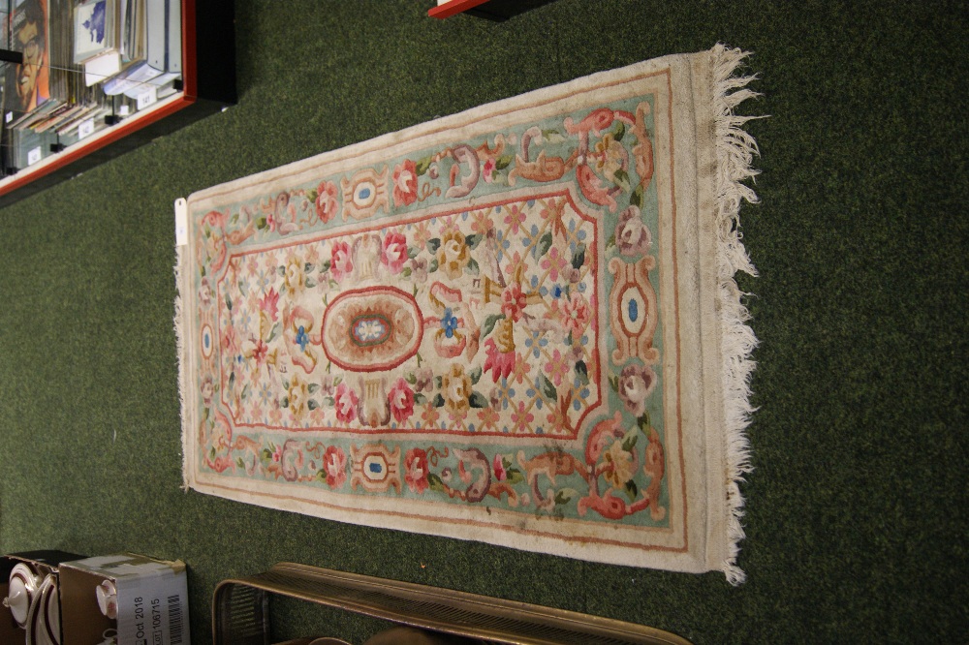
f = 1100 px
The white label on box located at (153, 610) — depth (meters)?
That's 2.879 m.

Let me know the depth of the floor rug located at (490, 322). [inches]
The floor rug located at (490, 322) sits about 87.0 in away.

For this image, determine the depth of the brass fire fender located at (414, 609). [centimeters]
The depth is 224.8 cm.

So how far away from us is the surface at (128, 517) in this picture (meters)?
Roughly 3.228 m from the viewpoint.

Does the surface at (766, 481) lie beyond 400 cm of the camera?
no

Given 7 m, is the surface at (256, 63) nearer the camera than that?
yes

